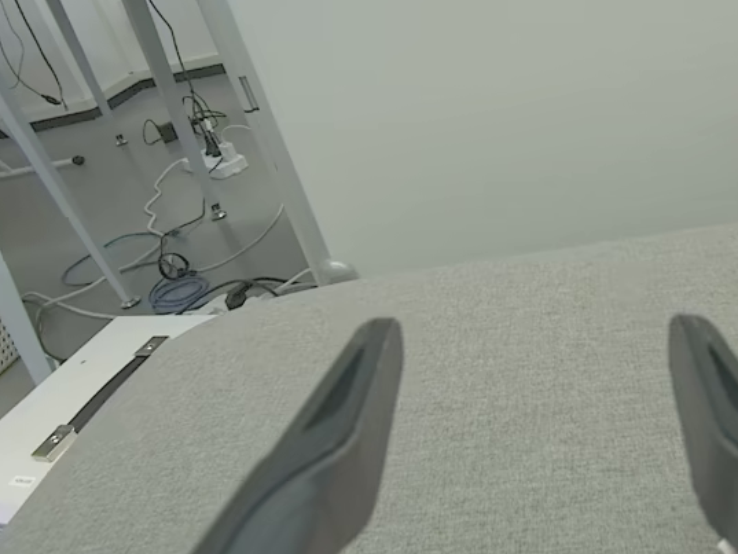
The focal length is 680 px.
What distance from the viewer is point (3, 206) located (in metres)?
2.45

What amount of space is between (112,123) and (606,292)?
284.1 cm

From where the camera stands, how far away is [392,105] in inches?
26.20

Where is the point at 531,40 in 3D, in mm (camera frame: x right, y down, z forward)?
(146, -214, 591)

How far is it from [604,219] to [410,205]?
8.12 inches

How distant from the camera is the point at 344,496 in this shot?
0.08 metres

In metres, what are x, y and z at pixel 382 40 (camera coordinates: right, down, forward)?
(0.015, -0.219, 0.632)

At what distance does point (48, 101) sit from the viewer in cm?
269.9

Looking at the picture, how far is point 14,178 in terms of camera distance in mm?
2752

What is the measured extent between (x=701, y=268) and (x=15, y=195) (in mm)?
2586

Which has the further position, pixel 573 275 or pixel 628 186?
pixel 628 186

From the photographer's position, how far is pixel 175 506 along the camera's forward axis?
0.35 metres

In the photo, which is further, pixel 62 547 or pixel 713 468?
pixel 62 547

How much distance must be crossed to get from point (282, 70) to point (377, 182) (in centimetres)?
14.0

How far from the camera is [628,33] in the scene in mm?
564

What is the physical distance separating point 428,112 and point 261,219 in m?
1.08

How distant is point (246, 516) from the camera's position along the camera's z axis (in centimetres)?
7.4

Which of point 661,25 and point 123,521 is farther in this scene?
point 661,25

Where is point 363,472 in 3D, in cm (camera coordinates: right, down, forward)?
(0.0, 2.5, 8.6)

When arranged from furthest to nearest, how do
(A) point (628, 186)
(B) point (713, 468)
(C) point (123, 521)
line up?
(A) point (628, 186) → (C) point (123, 521) → (B) point (713, 468)

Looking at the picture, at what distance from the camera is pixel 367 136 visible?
2.272ft

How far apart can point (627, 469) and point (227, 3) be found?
1.855 ft

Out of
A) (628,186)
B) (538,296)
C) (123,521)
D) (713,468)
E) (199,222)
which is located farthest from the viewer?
(199,222)
